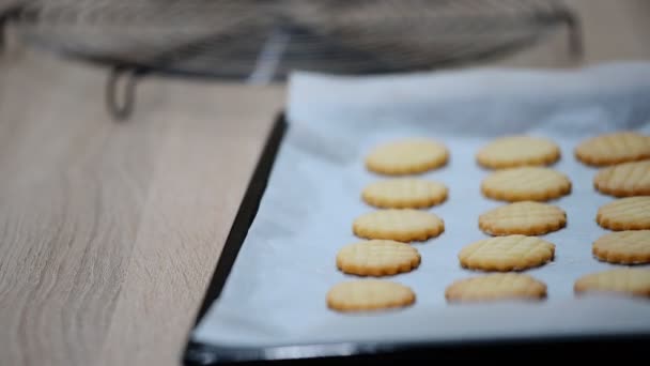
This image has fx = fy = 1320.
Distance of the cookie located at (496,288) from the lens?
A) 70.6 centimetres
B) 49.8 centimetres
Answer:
A)
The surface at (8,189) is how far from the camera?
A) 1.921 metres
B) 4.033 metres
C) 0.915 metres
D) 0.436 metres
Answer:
C)
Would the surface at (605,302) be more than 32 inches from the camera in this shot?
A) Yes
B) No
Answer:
B)
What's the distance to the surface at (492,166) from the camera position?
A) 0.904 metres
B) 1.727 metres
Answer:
A)
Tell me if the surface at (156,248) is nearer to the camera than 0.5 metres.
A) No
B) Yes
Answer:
A)
